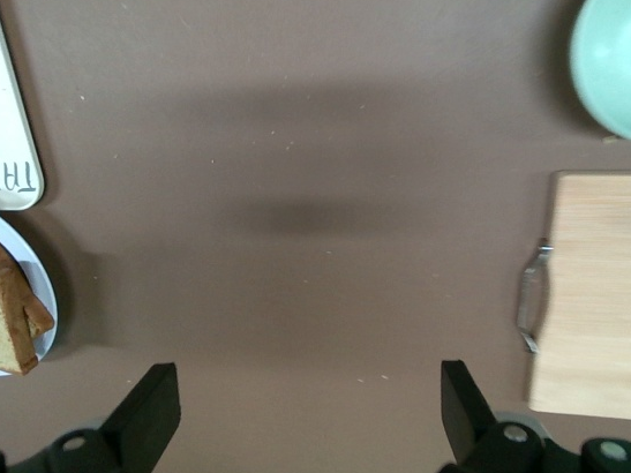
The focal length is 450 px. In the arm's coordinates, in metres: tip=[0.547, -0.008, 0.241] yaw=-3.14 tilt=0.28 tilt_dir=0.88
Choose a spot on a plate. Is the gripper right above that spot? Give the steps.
Plate: at (34, 262)
Spot straight below the gripper: (375, 184)
Gap right in the image ≈ -0.333 m
Gap up in the image ≈ -0.083 m
Image right, in the arm's axes = (cos(yaw), sin(yaw)) = (cos(-3.14), sin(-3.14)) = (-1.000, -0.002)
Image up, in the arm's axes = (-sin(yaw), cos(yaw)) = (0.002, -1.000)
Move = gap right × image right + gap up × image up = -0.333 × (-1.000, -0.002) + (-0.083) × (0.002, -1.000) = (0.333, 0.084) m
Goal = tip + move = (0.547, -0.008) + (0.333, 0.084) = (0.880, 0.076) m
Length of the move = √(0.333² + 0.084²) = 0.343 m
Lined up (within 0.02 m)? 0.343 ≥ 0.02, so no
